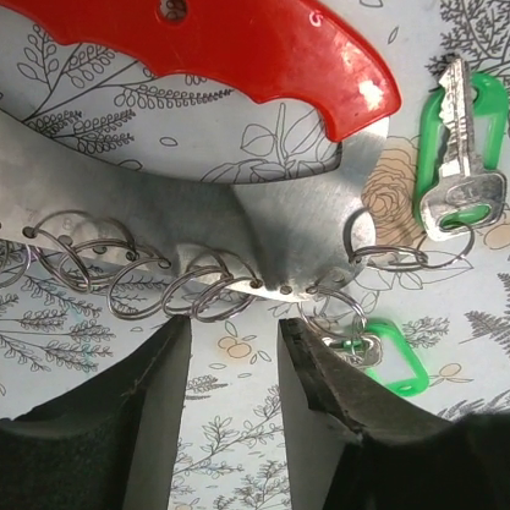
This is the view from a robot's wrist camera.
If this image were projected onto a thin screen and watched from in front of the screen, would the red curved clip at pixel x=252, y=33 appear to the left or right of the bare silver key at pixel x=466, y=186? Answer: left
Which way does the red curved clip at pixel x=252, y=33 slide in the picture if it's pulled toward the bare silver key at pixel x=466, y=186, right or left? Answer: right
